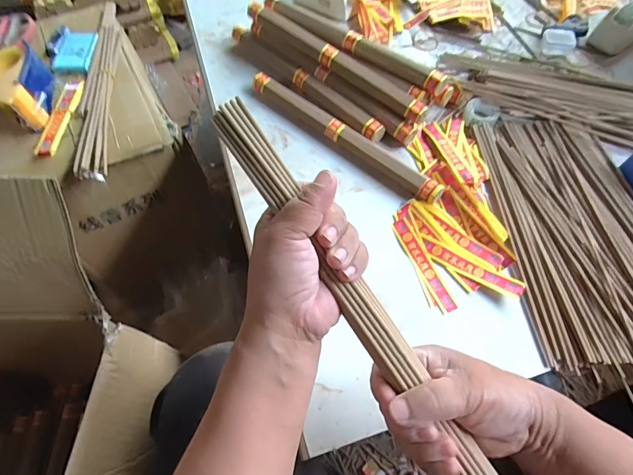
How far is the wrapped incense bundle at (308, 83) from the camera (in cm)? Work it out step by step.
Endpoints: (232, 36), (379, 141)
Physical size: about 27.0 cm
Apparent size = sqrt((379 - 232)^2 + (141 - 36)^2) = 181 px
Focal length: about 380 px
Distance from the camera = focal length * physical size / apparent size = 380 * 27.0 / 181 = 56.7 cm
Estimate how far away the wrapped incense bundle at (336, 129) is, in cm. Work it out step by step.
Endpoints: (253, 79), (439, 198)
Physical size: about 29.9 cm
Apparent size = sqrt((439 - 253)^2 + (198 - 79)^2) = 221 px
Distance from the camera = focal length * physical size / apparent size = 380 * 29.9 / 221 = 51.4 cm
